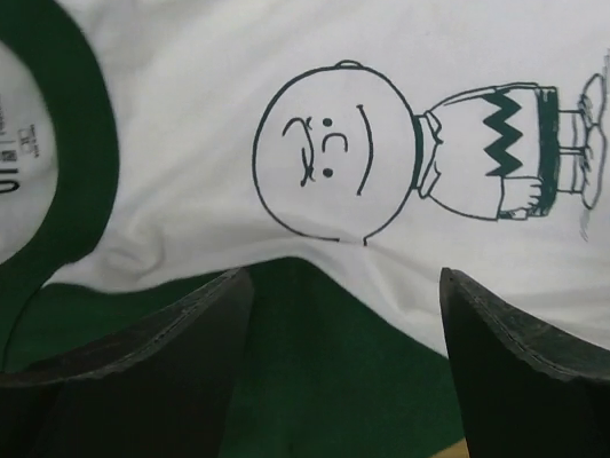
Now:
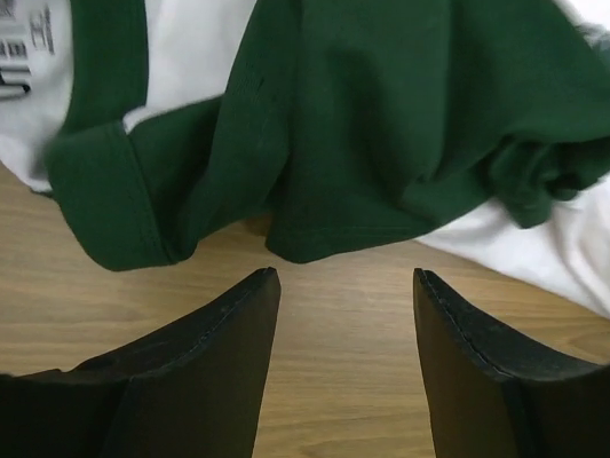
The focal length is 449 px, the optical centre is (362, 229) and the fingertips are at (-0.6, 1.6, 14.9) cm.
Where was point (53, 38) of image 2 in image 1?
[38, 145]
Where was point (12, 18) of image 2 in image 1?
[3, 135]
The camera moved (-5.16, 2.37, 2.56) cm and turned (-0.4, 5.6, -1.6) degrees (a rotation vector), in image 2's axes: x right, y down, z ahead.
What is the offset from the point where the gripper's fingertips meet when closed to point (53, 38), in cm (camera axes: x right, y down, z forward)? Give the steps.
Match in image 1: (38, 145)
Lens distortion: small
With the camera's turn undone = (38, 145) rotated by (0.4, -5.6, 1.6) degrees = (-32, 124)
Parallax in y = 124 − 38 = 86 px
Pixels from centre = 124 − 229 = -105 px
Depth = (focal length × move down − pixels from centre × move ahead) ÷ parallax = (449 × 2.37 − (-105) × 2.56) ÷ 86 = (1064.13 − (-268.8)) ÷ 86 = 1332.93 ÷ 86 = 15.5 cm
Right of the camera ≈ -10.8 cm
Down from the camera ≈ -6.7 cm
From the fingertips = (right, down, depth) − fingertips = (-10.8, -6.7, 15.5) − (-0.6, 1.6, 14.9) = (-10.2, -8.3, 0.6) cm
Between the fingers? no
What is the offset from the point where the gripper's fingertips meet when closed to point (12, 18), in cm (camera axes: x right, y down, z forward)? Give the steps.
Match in image 1: (3, 135)
Lens distortion: small
With the camera's turn undone = (3, 135) rotated by (0.4, -5.6, 1.6) degrees = (-73, 112)
Parallax in y = 112 − 18 = 94 px
Pixels from centre = 112 − 229 = -117 px
Depth = (focal length × move down − pixels from centre × move ahead) ÷ parallax = (449 × 2.37 − (-117) × 2.56) ÷ 94 = (1064.13 − (-299.52)) ÷ 94 = 1363.65 ÷ 94 = 14.5 cm
Right of the camera = (x − centre x) × depth ÷ focal length = (12 − 362) × 14.5 ÷ 449 = -11.3 cm
Down from the camera = (y − centre y) × depth ÷ focal length = (18 − 229) × 14.5 ÷ 449 = -6.8 cm
From the fingertips = (right, down, depth) − fingertips = (-11.3, -6.8, 14.5) − (-0.6, 1.6, 14.9) = (-10.7, -8.4, -0.4) cm
Between the fingers? no
